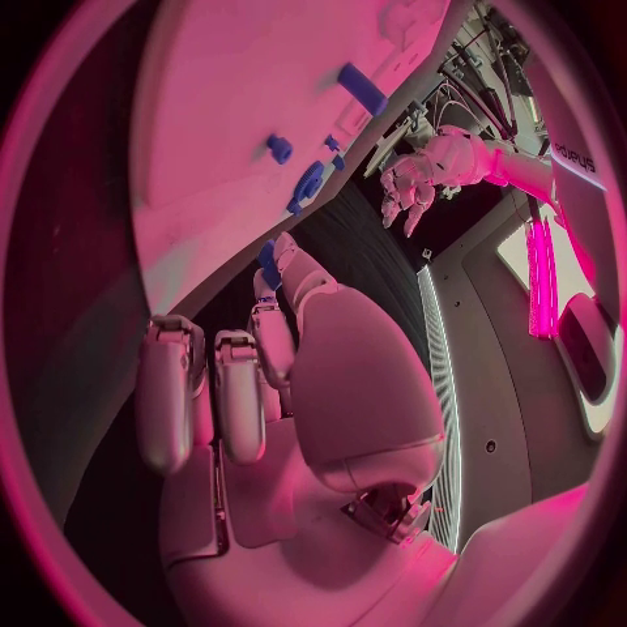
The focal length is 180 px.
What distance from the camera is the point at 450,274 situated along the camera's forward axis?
2.051m

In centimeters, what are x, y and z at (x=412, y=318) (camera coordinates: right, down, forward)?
(114.9, 4.0, 175.8)

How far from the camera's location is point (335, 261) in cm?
120.8

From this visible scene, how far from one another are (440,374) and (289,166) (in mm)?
2013

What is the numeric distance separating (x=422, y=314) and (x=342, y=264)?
1540mm

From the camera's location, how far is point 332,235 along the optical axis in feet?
4.325

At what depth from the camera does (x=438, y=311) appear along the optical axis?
1938 millimetres

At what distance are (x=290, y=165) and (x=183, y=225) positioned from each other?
0.131 m

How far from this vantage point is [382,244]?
1988mm

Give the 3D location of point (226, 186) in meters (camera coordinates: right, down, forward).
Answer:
(-0.057, -0.071, 0.103)

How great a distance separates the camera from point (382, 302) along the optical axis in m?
1.426

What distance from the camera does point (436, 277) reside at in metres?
2.259

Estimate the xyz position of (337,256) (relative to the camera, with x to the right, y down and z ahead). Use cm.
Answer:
(21.4, -33.4, 125.6)

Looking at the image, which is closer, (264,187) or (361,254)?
(264,187)

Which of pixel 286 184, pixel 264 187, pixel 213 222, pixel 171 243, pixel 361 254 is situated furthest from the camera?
pixel 361 254

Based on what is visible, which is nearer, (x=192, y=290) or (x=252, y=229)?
(x=192, y=290)

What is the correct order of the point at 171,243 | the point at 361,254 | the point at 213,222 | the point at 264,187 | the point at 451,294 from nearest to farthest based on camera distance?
1. the point at 171,243
2. the point at 213,222
3. the point at 264,187
4. the point at 361,254
5. the point at 451,294

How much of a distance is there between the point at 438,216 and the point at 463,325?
1.527 metres

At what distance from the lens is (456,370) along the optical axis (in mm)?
1351

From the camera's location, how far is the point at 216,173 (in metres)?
0.084

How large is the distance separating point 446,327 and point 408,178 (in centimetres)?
206.8

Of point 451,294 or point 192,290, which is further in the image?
point 451,294

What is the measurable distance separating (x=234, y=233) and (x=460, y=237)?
134.14 inches
